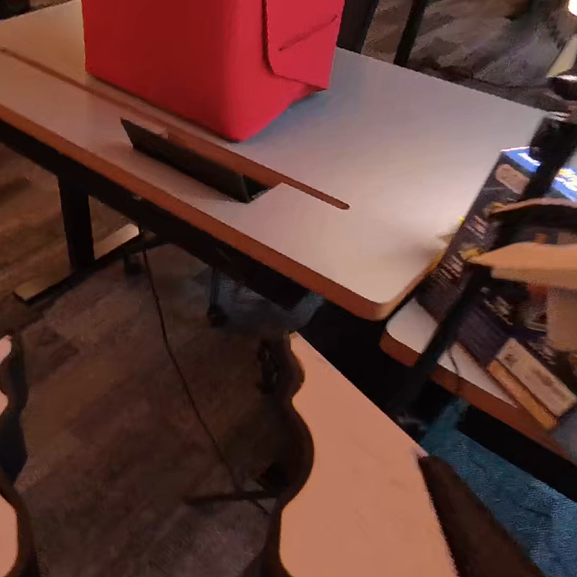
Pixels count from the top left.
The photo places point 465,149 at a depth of 43.1 inches.
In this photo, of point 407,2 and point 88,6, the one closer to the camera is point 88,6.
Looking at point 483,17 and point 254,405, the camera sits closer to point 254,405.
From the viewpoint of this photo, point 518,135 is 45.9 inches away.
